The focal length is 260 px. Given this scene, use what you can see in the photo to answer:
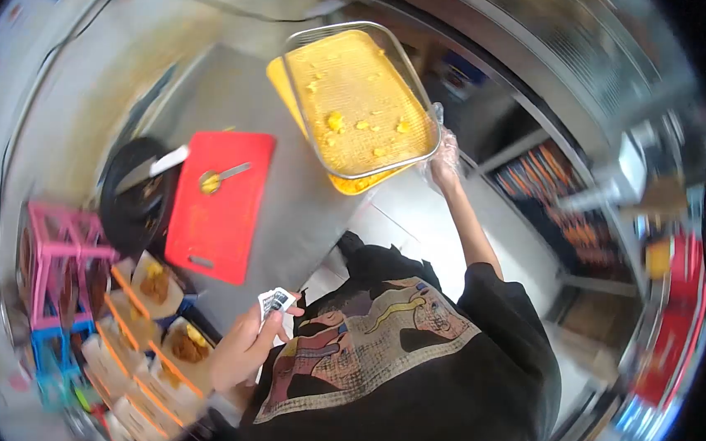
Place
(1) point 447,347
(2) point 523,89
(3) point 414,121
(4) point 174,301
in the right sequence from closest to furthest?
(1) point 447,347 → (3) point 414,121 → (4) point 174,301 → (2) point 523,89

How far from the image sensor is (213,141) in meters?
0.54

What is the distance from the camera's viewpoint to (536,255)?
126.9 centimetres

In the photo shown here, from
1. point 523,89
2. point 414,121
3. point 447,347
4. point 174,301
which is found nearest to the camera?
point 447,347

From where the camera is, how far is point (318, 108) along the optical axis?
0.41m

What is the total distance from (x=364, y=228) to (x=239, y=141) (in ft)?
2.75

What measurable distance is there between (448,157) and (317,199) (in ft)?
0.94

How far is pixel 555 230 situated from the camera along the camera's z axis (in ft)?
3.69

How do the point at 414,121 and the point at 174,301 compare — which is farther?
the point at 174,301

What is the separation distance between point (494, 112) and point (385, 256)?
98.5cm

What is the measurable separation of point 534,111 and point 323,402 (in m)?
0.88

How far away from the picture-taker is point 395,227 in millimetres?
1296

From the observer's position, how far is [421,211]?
1.50 m

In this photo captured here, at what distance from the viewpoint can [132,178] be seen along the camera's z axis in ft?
1.57

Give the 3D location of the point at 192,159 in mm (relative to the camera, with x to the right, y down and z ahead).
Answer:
(-397, -157, 535)

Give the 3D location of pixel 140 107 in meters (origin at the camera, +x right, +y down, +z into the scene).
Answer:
(-0.597, -0.332, 0.486)

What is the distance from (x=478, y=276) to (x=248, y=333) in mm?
327

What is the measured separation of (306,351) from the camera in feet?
0.91

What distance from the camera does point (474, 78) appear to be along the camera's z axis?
102.0 cm

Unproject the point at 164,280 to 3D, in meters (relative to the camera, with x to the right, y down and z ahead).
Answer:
(-0.464, 0.149, 0.495)

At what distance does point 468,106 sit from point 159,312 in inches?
60.69

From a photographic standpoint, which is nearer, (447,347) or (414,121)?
(447,347)
